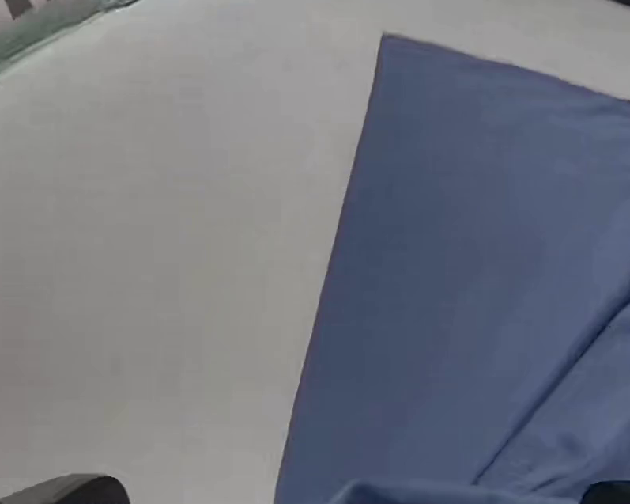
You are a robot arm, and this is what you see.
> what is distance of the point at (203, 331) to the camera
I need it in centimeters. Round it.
Around 18 cm.
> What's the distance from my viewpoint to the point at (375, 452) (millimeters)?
It's about 151 mm away.
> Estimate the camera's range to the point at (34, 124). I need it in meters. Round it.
Estimated at 0.31 m.
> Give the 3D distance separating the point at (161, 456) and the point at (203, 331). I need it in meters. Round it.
roughly 0.06 m
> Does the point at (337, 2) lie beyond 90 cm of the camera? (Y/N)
N
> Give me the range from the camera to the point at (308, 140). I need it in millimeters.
Close to 290 mm.
